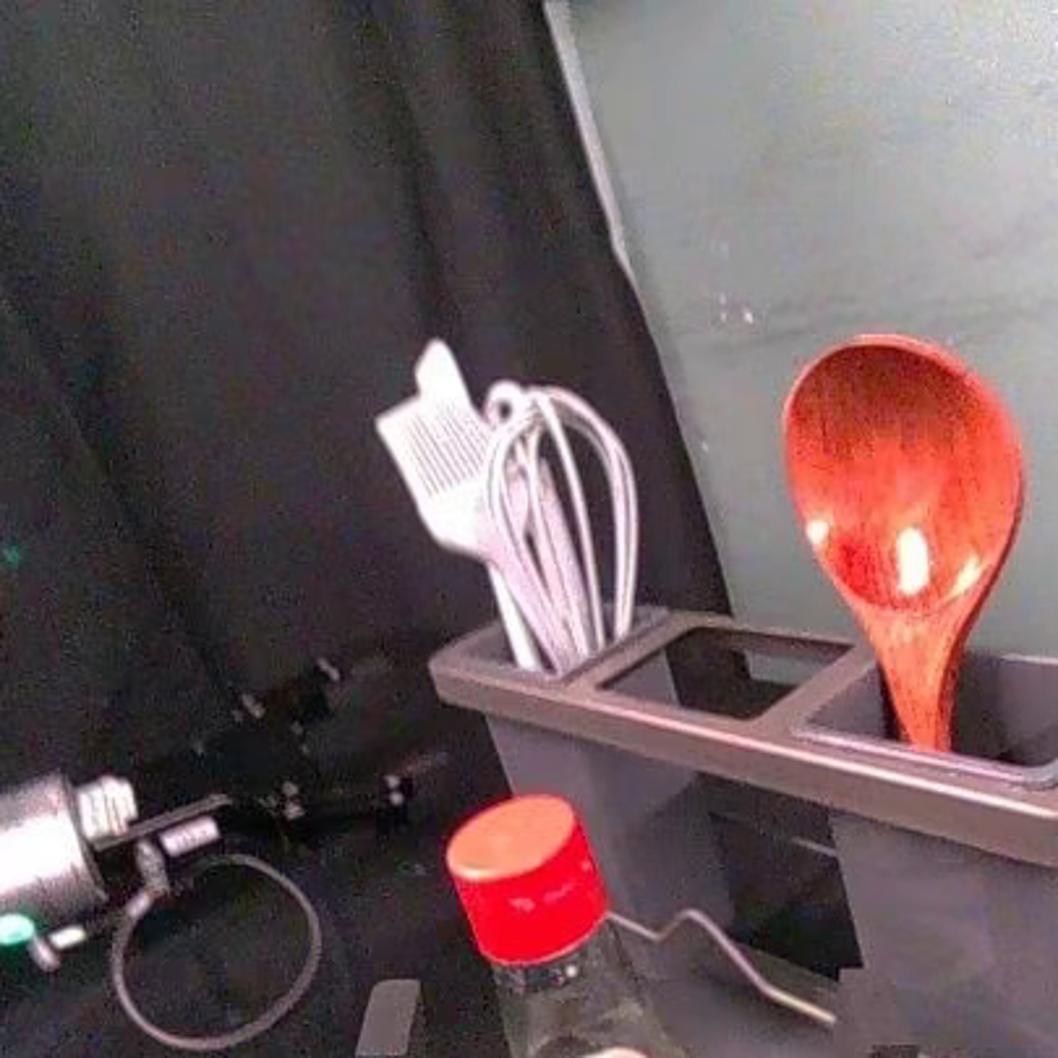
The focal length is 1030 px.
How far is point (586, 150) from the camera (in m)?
0.91
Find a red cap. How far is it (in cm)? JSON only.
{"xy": [523, 868], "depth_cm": 20.5}
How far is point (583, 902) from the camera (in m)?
0.21
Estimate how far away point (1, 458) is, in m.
0.75
